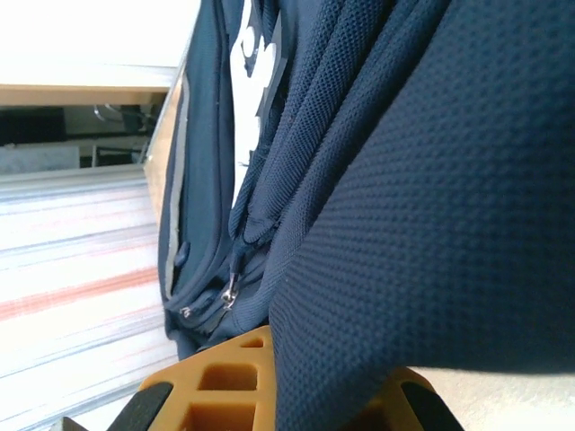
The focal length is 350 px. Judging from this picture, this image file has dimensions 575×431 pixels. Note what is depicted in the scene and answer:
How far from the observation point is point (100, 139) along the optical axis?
326.9cm

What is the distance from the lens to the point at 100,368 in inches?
28.44

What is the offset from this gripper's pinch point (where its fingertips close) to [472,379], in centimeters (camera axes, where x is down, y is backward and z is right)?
(5.9, -10.2, 10.4)

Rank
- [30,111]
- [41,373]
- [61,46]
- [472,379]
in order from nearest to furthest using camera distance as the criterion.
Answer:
[472,379] < [61,46] < [41,373] < [30,111]

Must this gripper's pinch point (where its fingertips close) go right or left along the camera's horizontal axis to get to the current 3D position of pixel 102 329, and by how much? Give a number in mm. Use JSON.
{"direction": "left", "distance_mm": 387}

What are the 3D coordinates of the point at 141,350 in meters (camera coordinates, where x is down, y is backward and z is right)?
(0.300, -0.768, -0.314)

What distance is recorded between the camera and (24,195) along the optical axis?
733 millimetres

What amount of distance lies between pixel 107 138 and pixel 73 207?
2.877 meters

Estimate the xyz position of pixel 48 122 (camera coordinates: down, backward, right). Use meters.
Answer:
(-0.753, -2.906, -1.967)

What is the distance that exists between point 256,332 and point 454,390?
0.589ft

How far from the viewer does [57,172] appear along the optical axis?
0.771m

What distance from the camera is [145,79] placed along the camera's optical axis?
25.24 inches

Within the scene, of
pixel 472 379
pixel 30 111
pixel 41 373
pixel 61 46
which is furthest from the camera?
pixel 30 111

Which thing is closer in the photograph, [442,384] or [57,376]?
[442,384]

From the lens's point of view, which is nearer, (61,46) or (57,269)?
(61,46)

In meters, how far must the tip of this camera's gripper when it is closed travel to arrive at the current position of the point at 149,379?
0.039

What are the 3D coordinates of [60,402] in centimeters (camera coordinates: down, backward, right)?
(36.6, -67.7, -43.4)

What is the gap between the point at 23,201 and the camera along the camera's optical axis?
730mm

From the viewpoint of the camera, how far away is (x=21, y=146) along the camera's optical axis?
9.839 ft

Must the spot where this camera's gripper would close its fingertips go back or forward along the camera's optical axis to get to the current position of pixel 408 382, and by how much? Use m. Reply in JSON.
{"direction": "back", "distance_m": 0.031}

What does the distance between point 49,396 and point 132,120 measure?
2.902 m

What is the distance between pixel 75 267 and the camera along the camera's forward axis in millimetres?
749

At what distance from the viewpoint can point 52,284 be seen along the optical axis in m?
0.720

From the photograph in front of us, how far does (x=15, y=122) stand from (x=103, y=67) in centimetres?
290.4

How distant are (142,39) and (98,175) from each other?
391 millimetres

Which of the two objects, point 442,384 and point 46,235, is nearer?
point 442,384
